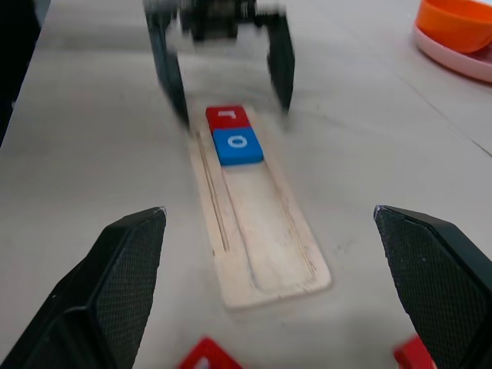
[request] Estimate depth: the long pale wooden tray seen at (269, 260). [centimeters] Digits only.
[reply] 16.6
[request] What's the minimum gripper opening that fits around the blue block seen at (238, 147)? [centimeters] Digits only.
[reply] 3.1
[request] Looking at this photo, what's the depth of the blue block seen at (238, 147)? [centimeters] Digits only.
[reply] 21.7
